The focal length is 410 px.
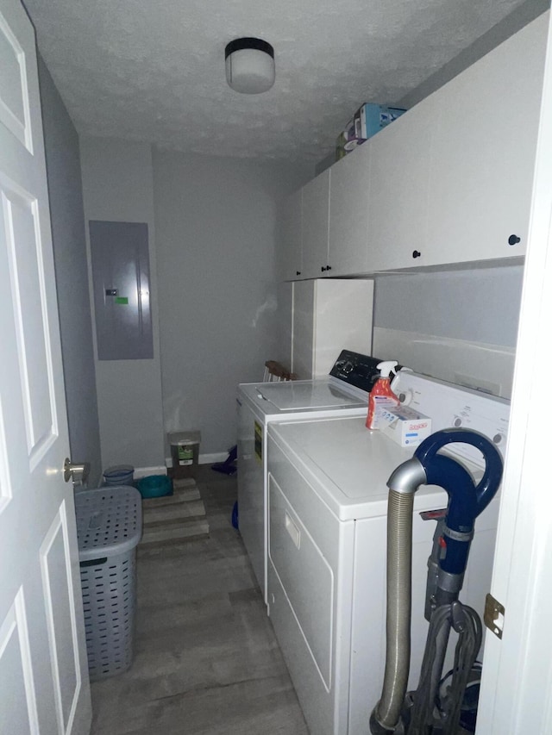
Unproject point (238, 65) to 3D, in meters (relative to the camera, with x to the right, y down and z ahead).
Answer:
(-0.16, -1.28, 1.72)

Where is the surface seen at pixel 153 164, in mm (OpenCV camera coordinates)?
(-920, -1523, 3053)

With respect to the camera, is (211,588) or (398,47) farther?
(211,588)

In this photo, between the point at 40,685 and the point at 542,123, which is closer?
the point at 542,123

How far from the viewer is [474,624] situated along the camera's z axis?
99 cm

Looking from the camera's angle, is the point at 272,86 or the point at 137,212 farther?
the point at 137,212

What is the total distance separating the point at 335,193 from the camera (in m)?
2.14

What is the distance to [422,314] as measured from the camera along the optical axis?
2.01 m

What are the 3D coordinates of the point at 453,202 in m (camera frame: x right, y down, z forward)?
(0.55, -0.51, 1.27)

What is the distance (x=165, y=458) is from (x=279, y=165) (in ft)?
8.41

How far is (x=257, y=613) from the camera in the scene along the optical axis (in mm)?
1922

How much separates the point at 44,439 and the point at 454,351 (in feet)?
5.19

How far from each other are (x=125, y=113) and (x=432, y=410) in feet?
7.90

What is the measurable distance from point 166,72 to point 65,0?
54 centimetres

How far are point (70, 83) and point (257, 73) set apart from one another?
3.44 ft

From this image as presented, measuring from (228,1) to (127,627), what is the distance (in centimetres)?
240

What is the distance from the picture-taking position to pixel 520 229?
1031 millimetres

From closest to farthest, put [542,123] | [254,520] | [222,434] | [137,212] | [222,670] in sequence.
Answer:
[542,123] < [222,670] < [254,520] < [137,212] < [222,434]

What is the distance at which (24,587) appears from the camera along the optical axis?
839 mm

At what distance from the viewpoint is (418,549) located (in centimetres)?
116

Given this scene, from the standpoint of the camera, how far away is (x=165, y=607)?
1.96m

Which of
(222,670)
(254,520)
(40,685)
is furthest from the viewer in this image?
(254,520)

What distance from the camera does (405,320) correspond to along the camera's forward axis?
2.16 metres
